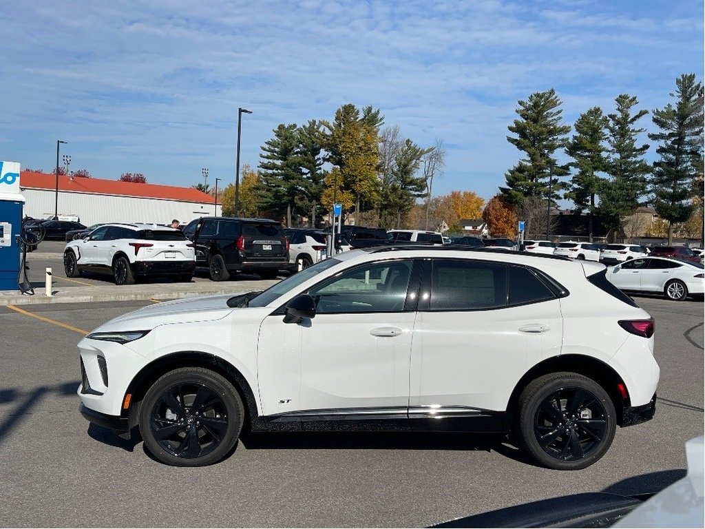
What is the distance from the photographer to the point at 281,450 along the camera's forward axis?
18.8 feet

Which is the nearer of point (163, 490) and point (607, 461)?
point (163, 490)

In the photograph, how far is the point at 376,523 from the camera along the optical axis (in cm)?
430

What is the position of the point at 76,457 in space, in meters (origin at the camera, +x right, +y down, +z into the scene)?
(-2.11, 1.47, 5.43)

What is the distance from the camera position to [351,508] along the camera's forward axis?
452 centimetres

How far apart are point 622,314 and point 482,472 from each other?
164 centimetres

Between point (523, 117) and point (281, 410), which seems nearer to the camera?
point (281, 410)

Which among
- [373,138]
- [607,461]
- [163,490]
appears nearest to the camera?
[163,490]

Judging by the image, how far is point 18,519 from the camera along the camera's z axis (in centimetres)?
420

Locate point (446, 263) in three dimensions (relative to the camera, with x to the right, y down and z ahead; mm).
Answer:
(744, -8, 5633)

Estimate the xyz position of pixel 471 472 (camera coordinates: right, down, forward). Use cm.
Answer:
(89, 156, 532)

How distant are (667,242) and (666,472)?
72.8 m

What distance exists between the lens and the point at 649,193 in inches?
2638

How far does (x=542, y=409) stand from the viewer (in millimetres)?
5375

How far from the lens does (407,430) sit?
530 cm

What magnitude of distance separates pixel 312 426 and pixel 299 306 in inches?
35.8

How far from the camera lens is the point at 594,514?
2.54m

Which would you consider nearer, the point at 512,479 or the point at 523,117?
the point at 512,479

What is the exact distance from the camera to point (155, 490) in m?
4.78

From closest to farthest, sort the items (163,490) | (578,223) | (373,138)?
(163,490) → (373,138) → (578,223)

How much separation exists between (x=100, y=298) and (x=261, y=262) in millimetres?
5701

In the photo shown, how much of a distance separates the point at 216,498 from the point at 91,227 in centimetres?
3603

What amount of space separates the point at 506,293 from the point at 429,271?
0.63 meters
